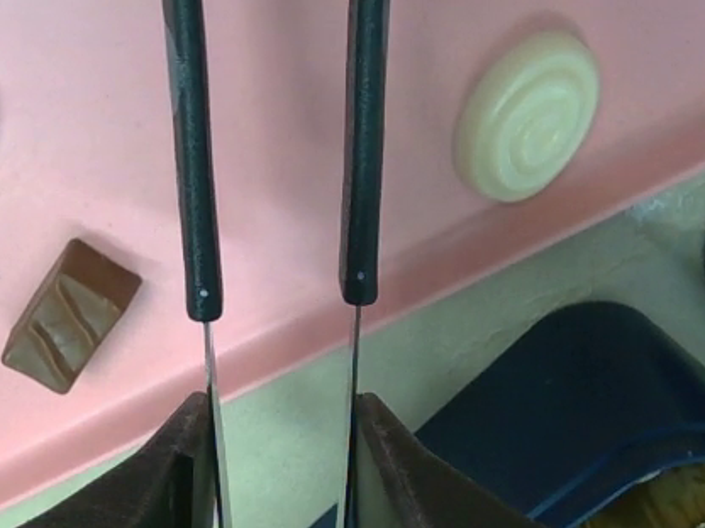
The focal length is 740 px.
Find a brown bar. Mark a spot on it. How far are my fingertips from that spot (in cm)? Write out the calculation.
Where the fingertips would meet: pixel (283, 405), depth ≈ 15.0 cm
Brown bar: pixel (75, 308), depth ≈ 17.6 cm
Forward = object depth − fingertip depth = 17.6 − 15.0 = 2.6 cm
Right of the fingertips ≈ -5.0 cm
Down from the fingertips ≈ -2.0 cm
Total distance = √(forward² + right² + down²) = √(2.6² + (-5.0)² + (-2.0)²) = 6.0 cm
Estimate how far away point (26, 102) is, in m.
0.163
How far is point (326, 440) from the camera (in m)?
0.222
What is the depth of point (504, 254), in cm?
17.7
